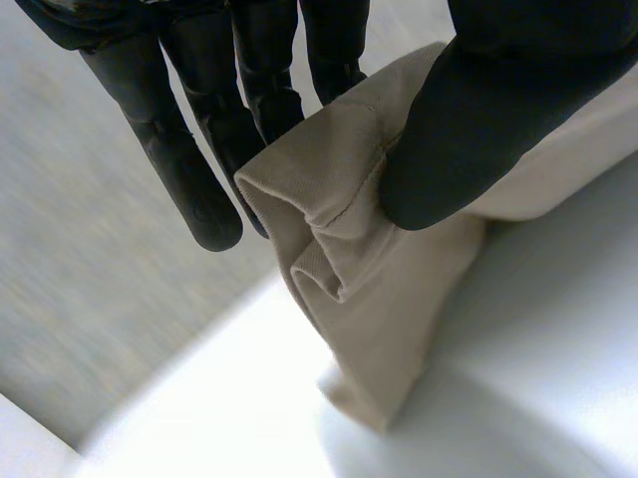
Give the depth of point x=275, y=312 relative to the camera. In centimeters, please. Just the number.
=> 50.6
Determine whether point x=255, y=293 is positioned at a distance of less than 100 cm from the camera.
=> yes
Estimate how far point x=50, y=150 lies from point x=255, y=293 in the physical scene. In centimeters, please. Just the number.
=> 34.6
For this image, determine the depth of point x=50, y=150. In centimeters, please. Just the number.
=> 52.2
